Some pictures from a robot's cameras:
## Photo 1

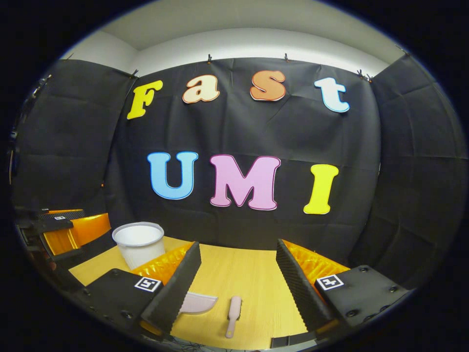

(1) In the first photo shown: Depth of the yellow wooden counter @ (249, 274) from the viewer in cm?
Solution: approx. 51.9 centimeters
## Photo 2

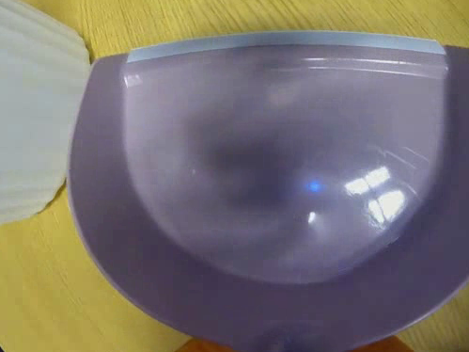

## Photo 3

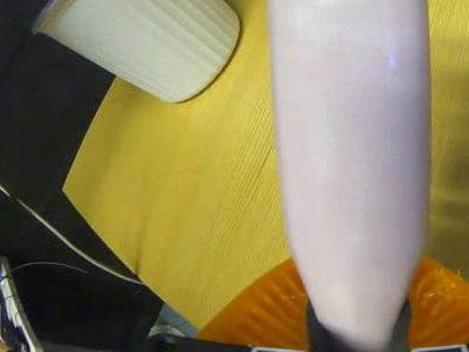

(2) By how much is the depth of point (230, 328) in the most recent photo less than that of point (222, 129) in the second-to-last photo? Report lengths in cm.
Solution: 6.1 centimeters
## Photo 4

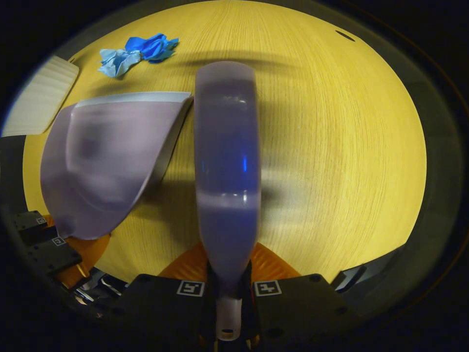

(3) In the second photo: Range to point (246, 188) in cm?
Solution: approx. 16.1 centimeters
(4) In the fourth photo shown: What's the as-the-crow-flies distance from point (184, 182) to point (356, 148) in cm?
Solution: approx. 17.6 centimeters
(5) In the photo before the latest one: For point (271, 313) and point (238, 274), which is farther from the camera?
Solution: point (238, 274)
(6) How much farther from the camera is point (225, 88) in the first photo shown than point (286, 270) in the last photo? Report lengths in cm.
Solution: 58.6 centimeters
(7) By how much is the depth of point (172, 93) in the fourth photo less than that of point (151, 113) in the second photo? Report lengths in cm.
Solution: 3.6 centimeters
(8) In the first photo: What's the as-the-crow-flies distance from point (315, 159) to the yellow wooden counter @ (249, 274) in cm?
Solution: approx. 63.8 centimeters
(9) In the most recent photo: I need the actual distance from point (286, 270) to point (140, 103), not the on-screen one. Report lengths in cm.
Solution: approx. 21.7 centimeters
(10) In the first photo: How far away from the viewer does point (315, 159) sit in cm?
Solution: approx. 65.0 centimeters
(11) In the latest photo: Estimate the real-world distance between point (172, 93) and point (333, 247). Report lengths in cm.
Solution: approx. 25.7 centimeters
